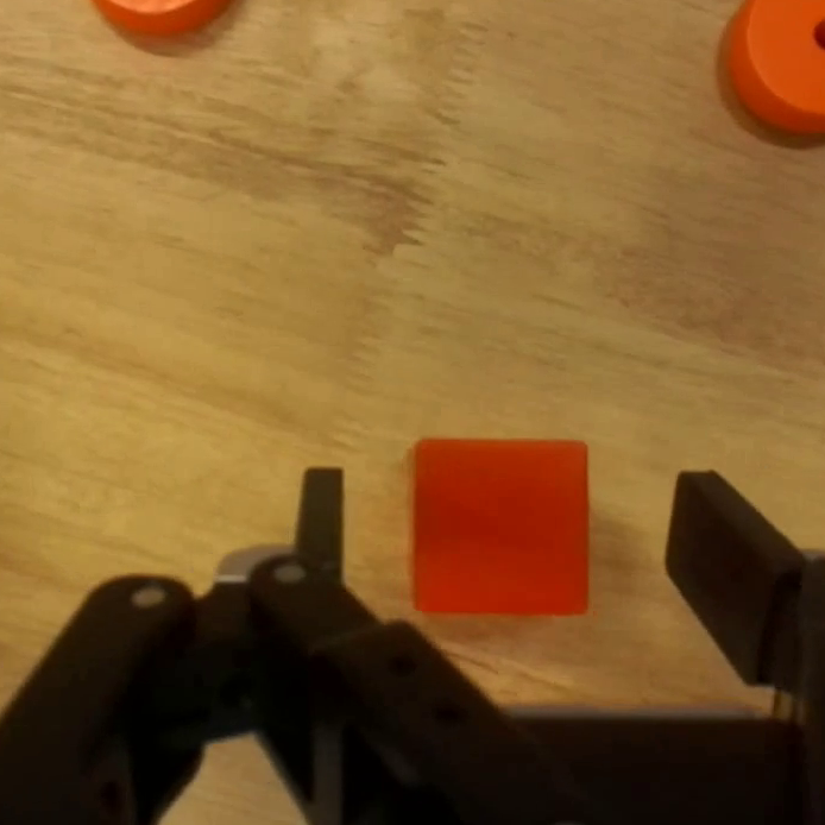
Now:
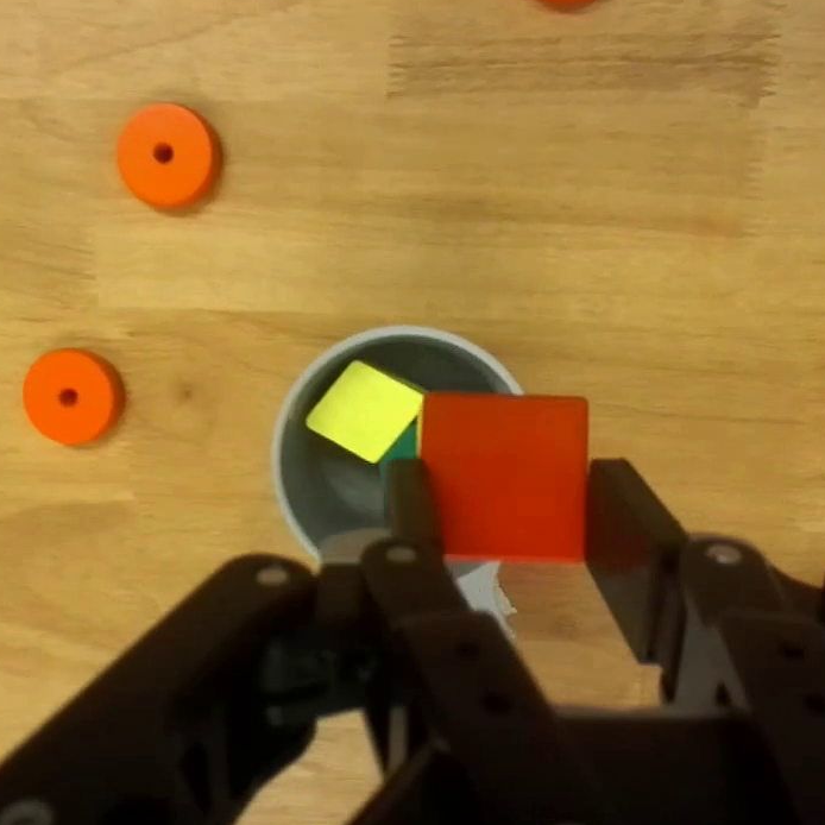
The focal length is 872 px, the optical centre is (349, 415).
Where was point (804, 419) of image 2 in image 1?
hidden
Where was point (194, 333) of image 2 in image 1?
out of view
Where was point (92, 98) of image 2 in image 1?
out of view
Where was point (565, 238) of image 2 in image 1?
[60, 378]
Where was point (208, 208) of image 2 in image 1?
out of view
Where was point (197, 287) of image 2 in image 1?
out of view
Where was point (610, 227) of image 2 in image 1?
[133, 380]
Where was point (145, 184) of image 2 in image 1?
out of view
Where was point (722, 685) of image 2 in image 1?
on the gripper
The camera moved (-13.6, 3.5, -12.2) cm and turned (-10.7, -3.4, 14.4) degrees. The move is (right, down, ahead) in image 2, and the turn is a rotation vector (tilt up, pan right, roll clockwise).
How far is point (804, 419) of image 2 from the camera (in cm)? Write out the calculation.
Same point in image 1: hidden, so can't triangulate
Depth by eye ~ 32.0 cm
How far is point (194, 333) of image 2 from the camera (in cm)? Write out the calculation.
Same point in image 1: out of view, so can't triangulate
Depth by eye ~ 33.4 cm
